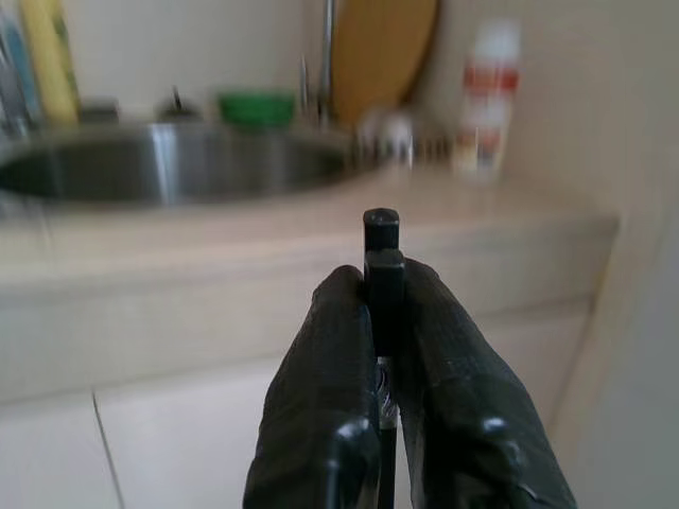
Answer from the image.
- How much distance separates the camera from the thin black stick-like utensil at pixel [382, 256]? A rough figure will do.
- 0.08m
- Is the distance from the camera to the spot at [163, 494] greater than the distance to the spot at [35, 111]?
- no
- Distance of the spot at [115, 417] from the lens? A rough figure will do.
- 0.28m
- Ranking the spot at [134, 490] and the spot at [342, 108] by distance from the camera, which comes out farther?
- the spot at [342, 108]
- Between the spot at [14, 291] and the thin black stick-like utensil at pixel [382, 256], what's the distance? A rough figure will do.
- 0.24m
- Tell me how far into the scene the spot at [14, 291] sits, measured from the camera. A rough figure will do.
- 0.23m
- Compute the depth of the spot at [125, 252] in camera coordinates. A rough figure will do.
- 0.26m
